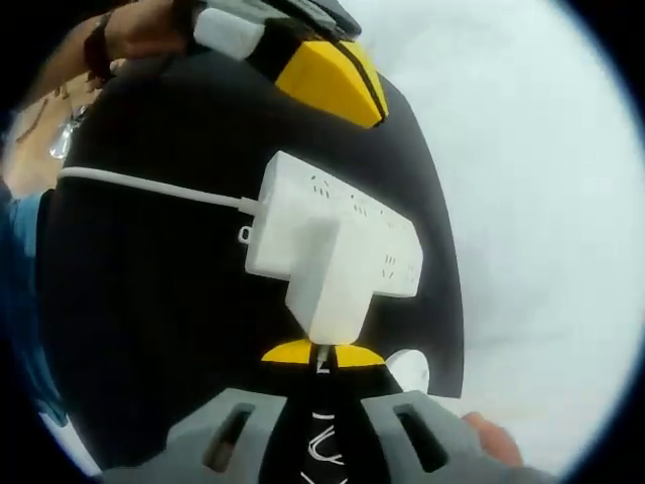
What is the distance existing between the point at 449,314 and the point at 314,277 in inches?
14.94

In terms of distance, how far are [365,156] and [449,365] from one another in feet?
1.413

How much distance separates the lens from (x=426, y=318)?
29.5 centimetres

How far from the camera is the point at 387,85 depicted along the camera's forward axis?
1.623 ft

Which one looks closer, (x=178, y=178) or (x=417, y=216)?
(x=178, y=178)

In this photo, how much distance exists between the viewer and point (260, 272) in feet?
0.458

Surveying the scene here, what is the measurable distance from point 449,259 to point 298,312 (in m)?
0.415

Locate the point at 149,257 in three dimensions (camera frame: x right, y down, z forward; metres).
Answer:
(-0.116, 0.009, 0.106)

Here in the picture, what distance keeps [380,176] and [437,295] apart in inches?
9.02

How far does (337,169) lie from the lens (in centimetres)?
23.8

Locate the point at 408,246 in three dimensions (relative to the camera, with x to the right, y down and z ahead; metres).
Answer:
(0.095, 0.003, 0.228)

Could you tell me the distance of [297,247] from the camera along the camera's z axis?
145 millimetres

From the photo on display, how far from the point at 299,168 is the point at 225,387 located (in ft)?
0.589

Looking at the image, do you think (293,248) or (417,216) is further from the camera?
(417,216)

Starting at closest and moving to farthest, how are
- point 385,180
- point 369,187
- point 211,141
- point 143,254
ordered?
1. point 143,254
2. point 211,141
3. point 369,187
4. point 385,180

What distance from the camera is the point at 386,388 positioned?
65 millimetres

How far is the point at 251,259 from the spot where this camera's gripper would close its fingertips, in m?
0.076

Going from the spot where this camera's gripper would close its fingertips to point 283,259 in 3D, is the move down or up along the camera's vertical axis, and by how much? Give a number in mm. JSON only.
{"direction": "up", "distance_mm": 45}

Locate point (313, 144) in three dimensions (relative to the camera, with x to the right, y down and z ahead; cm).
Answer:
(-1.2, -11.3, 22.5)

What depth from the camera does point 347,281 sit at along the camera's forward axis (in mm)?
104

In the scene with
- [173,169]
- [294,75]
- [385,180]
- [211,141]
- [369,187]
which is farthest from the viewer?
[385,180]

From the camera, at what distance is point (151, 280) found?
0.342 feet

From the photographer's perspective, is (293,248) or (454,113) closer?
(293,248)

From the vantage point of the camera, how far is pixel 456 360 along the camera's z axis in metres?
0.356

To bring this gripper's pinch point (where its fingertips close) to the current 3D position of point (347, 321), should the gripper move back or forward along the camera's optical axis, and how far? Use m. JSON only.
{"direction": "back", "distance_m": 0.023}

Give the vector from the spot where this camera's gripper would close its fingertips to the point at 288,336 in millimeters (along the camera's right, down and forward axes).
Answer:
(-40, 18, 30)

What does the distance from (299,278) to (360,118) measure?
96 mm
